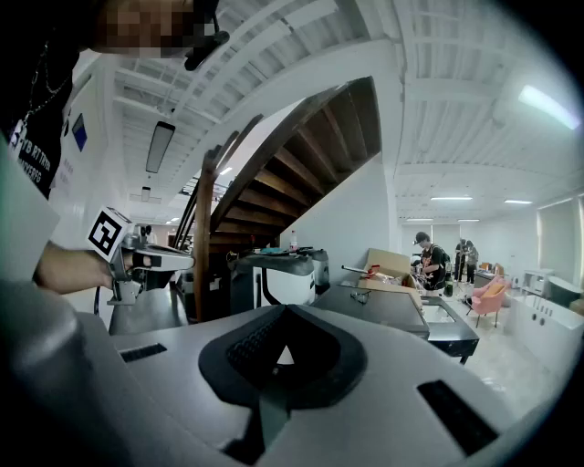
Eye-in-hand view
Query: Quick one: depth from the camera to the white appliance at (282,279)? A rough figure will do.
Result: Around 927 millimetres.
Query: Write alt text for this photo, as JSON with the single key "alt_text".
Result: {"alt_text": "Wide-angle view of a bright white room with a dark wooden staircase, a gripper in the foreground and people standing in the background."}
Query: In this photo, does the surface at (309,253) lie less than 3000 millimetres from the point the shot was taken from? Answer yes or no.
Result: Yes.
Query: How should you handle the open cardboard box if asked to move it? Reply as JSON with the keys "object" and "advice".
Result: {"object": "open cardboard box", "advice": "Support it from underneath, keep it level so nothing spills out, and avoid pulling on the flaps."}
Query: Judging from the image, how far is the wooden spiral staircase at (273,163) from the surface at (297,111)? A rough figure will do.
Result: Around 511 millimetres.
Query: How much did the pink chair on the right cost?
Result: I can't tell the pink chair's price from a photo.
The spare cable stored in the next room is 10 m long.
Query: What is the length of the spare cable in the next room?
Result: The spare cable in the next room is 10 m long.
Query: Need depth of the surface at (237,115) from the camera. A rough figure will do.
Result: Around 1009 millimetres.
